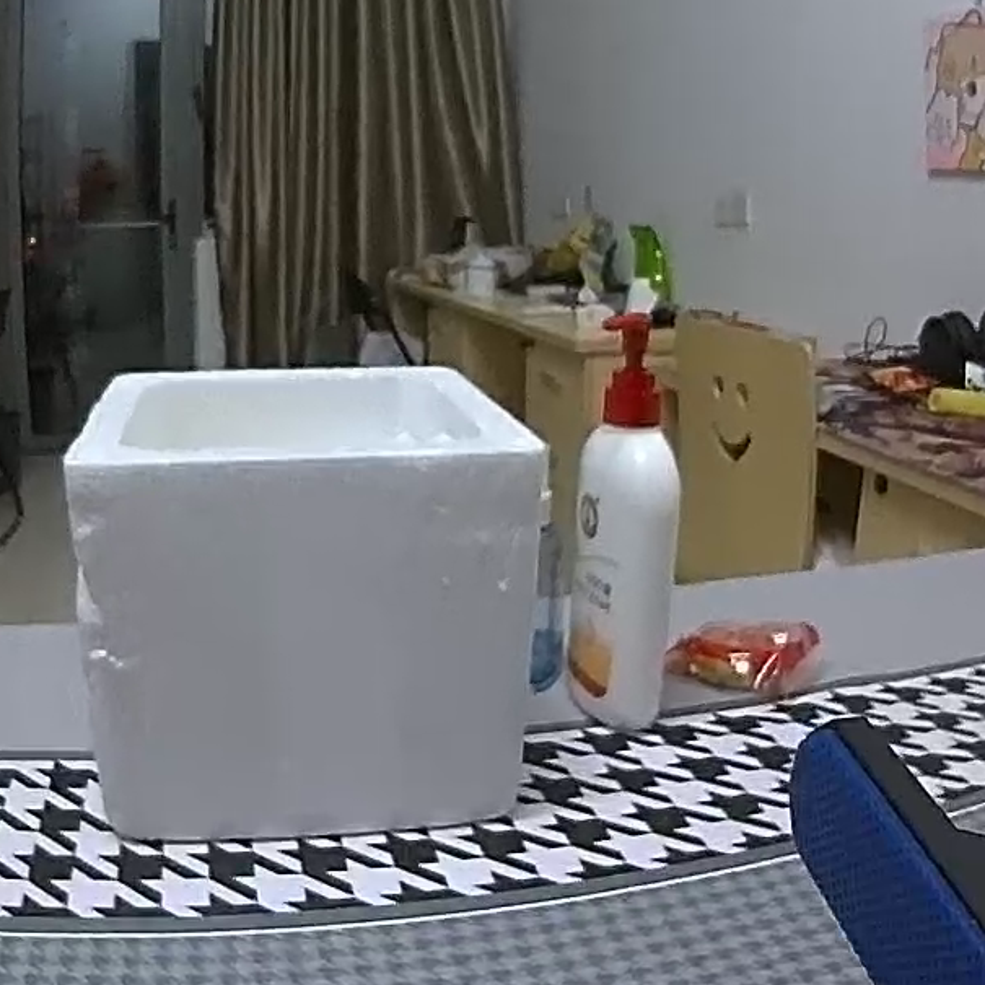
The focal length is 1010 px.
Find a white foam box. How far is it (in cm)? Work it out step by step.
Location: (306, 560)
Edges: (78, 611), (535, 592)
Apparent span = √((535 − 78)² + (611 − 592)²) = 457 px
Actual span ≈ 16.7 cm
Depth = focal length × actual span / apparent span = 1010 × 16.7 / 457 = 36.9 cm
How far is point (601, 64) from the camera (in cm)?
305.3
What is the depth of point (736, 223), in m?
2.328
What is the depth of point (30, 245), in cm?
380.8
